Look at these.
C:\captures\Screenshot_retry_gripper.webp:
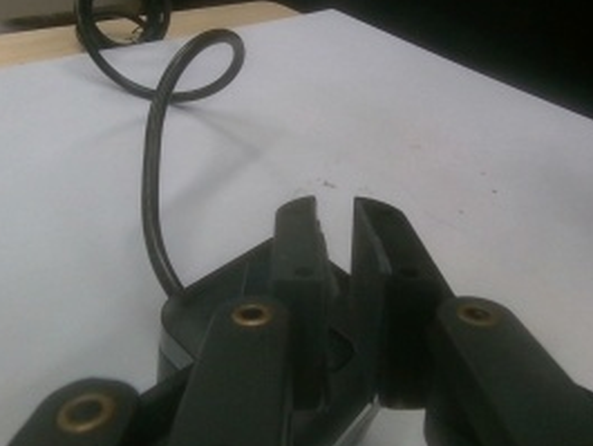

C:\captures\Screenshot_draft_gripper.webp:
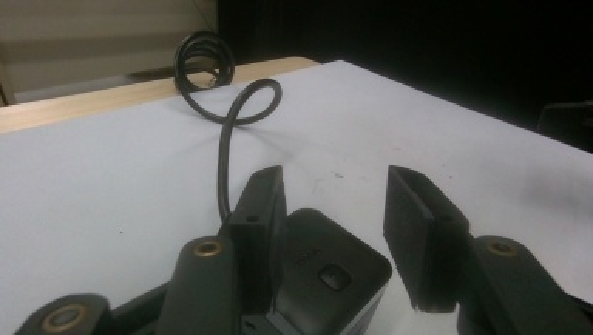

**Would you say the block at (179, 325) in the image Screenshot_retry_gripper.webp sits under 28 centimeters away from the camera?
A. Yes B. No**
A

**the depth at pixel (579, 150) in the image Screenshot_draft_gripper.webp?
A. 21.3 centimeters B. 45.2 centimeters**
B

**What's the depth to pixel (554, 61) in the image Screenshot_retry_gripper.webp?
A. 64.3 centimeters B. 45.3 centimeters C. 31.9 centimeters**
A

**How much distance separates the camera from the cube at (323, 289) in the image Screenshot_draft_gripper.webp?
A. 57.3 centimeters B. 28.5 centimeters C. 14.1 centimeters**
C

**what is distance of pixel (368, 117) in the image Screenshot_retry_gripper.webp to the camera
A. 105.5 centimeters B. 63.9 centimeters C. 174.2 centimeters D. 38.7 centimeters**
D

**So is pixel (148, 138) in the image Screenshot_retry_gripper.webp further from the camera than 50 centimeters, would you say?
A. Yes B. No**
B

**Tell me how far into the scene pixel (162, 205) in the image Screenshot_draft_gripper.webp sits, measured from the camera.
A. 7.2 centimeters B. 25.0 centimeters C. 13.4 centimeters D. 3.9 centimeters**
B

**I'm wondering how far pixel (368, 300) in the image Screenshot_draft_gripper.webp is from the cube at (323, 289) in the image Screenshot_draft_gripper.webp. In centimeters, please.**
2.0 centimeters.

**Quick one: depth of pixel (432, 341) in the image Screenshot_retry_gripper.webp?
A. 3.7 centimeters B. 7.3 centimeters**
B

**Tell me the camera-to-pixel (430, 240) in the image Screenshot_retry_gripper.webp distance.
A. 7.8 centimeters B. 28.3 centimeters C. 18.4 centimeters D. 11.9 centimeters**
B

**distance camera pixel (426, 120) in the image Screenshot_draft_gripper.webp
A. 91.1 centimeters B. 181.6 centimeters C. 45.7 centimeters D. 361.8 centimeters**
C

